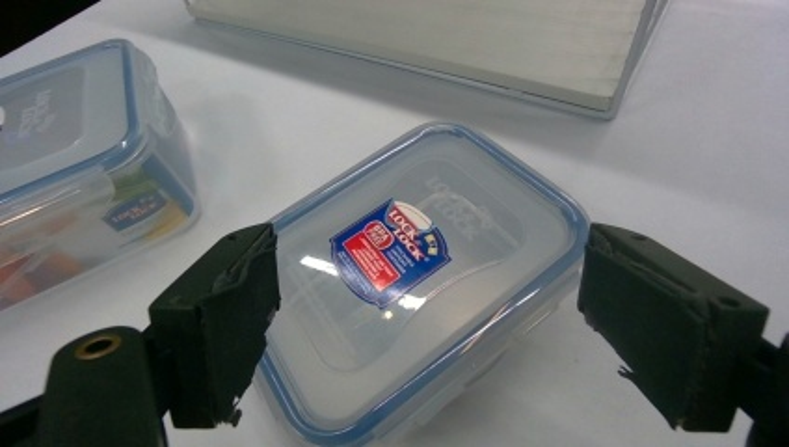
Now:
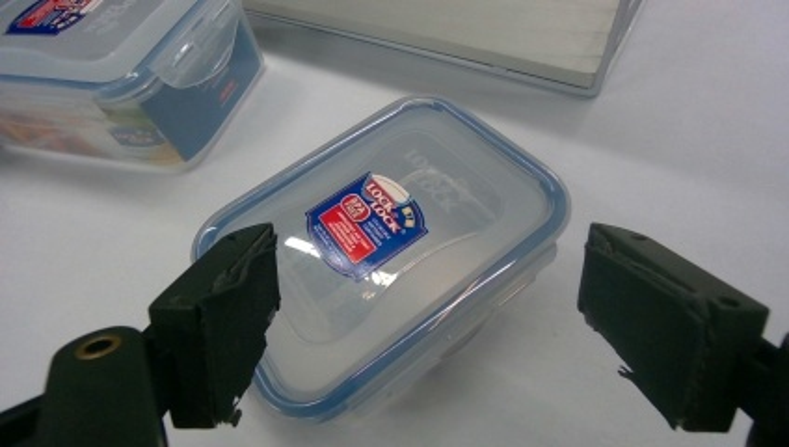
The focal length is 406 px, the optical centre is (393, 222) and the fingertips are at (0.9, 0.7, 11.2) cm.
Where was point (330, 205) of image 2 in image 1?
[354, 232]
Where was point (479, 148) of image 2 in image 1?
[499, 175]
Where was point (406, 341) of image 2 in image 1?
[432, 370]
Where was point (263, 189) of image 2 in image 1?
[286, 215]
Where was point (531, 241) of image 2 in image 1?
[554, 269]
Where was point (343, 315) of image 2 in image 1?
[368, 343]
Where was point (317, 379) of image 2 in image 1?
[343, 407]
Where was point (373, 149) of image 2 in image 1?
[393, 177]
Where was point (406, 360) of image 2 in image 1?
[432, 389]
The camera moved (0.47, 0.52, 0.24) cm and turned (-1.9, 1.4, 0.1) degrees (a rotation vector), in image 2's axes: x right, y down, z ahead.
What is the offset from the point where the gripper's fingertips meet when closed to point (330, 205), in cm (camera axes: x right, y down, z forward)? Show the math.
Same point in image 1: (354, 232)
Lens distortion: small
Without the rotation = (354, 232) rotated by (1.9, -1.4, -0.1) degrees = (344, 219)
Parallax in x = 344 − 330 = 14 px
Pixels from centre = 344 − 393 = -49 px
Depth = (focal length × move right − pixels from centre × move ahead) ÷ parallax = (406 × 0.47 − (-49) × 0.24) ÷ 14 = (190.82 − (-11.76)) ÷ 14 = 202.58 ÷ 14 = 14.5 cm
Right of the camera = (x − centre x) × depth ÷ focal length = (330 − 393) × 14.5 ÷ 406 = -2.2 cm
Down from the camera = (y − centre y) × depth ÷ focal length = (205 − 222) × 14.5 ÷ 406 = -0.6 cm
Offset = (right, down, depth) − fingertips = (-2.2, -0.6, 14.5) − (0.9, 0.7, 11.2) = (-3.1, -1.3, 3.3) cm
Is that point where the fingertips would close? no
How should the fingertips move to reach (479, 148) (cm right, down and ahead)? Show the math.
Same point in image 1: (499, 175)
Lens distortion: small, but the shift is too small to rely on once the turn is undone
Depth by eye ≈ 16.1 cm
Right of the camera = (x − centre x) × depth ÷ focal length = (479 − 393) × 16.1 ÷ 406 = 3.4 cm
Down from the camera = (y − centre y) × depth ÷ focal length = (148 − 222) × 16.1 ÷ 406 = -2.9 cm
Offset = (right, down, depth) − fingertips = (3.4, -2.9, 16.1) − (0.9, 0.7, 11.2) = (2.5, -3.6, 4.9) cm
Is that point where the fingertips would close? no
